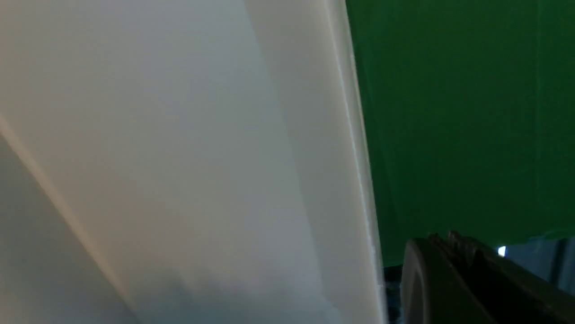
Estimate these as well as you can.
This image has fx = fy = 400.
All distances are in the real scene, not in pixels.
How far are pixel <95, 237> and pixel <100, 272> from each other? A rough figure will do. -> approx. 0.02 metres
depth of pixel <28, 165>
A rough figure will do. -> approx. 0.18 metres
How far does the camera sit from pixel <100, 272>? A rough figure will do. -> approx. 0.22 metres
